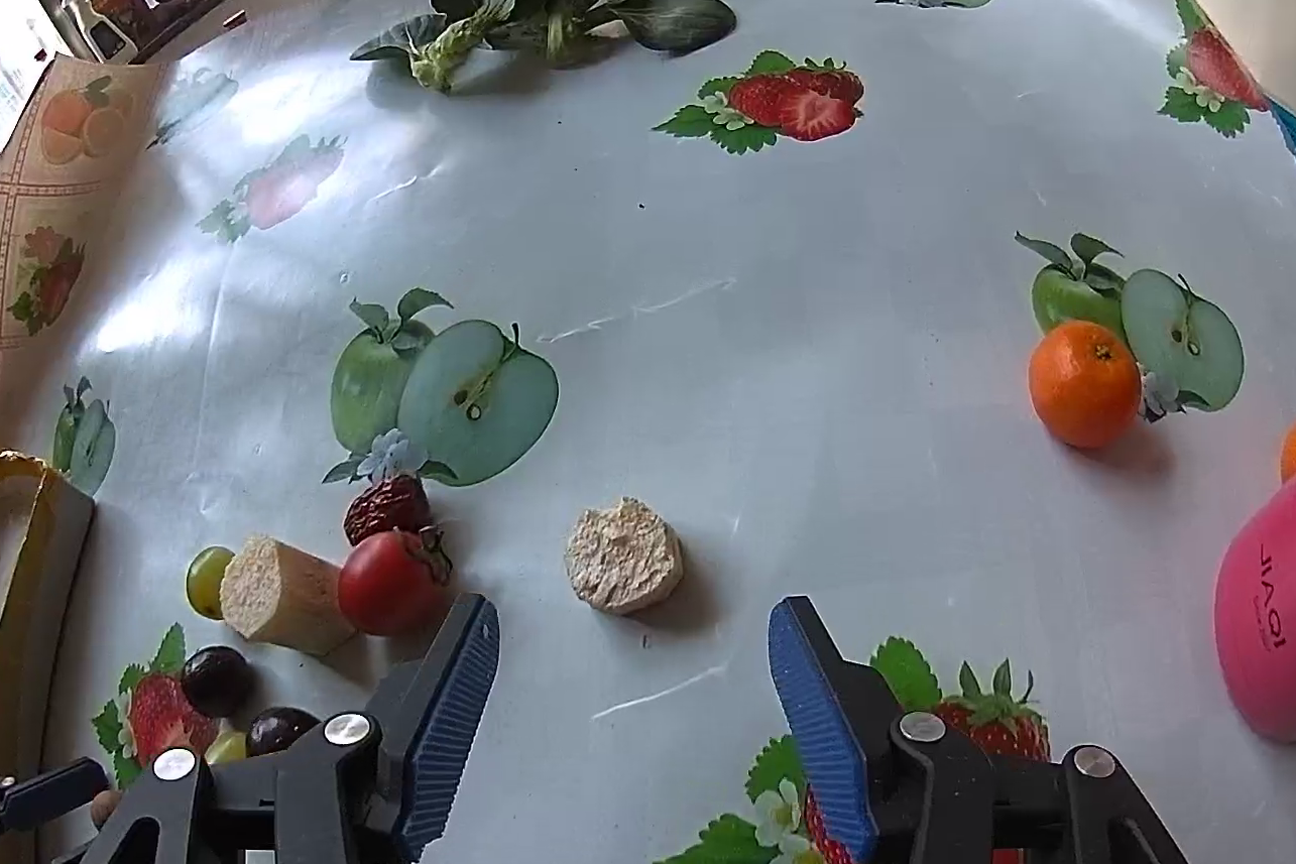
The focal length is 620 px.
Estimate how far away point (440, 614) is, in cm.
17.4
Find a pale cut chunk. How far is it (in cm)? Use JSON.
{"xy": [622, 557], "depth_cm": 15.6}
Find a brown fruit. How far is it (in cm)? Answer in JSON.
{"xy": [398, 502], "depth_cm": 17.9}
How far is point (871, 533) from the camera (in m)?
0.15
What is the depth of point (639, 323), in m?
0.20
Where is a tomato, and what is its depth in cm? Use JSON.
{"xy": [392, 580], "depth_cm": 15.9}
